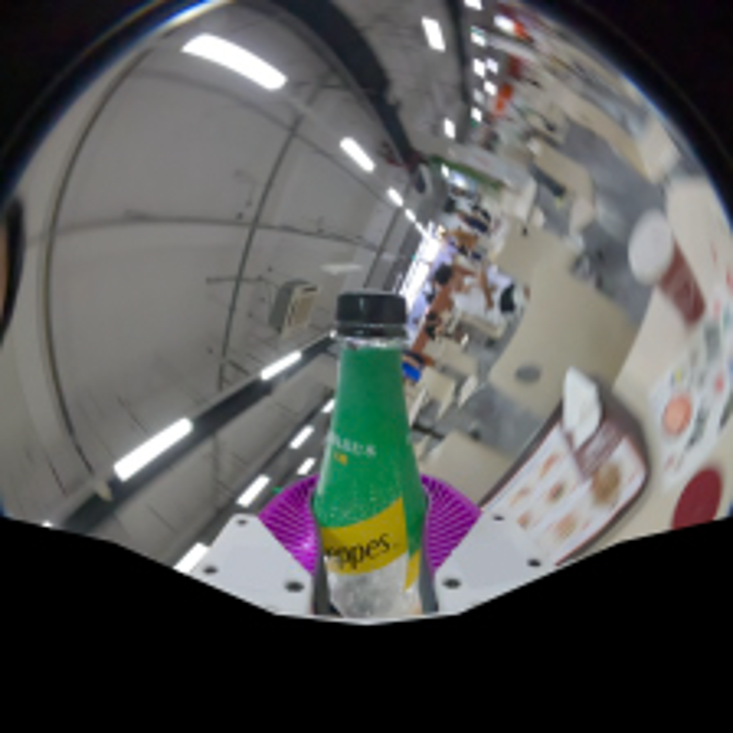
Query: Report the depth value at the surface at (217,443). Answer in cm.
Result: 471.8 centimeters.
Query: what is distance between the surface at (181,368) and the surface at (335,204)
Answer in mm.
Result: 3775 millimeters.
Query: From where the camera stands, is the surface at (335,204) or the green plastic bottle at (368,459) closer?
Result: The green plastic bottle at (368,459).
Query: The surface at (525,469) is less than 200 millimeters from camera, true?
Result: No.
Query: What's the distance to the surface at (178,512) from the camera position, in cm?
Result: 405.5 centimeters.
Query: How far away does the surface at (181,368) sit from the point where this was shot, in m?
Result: 3.311 meters.
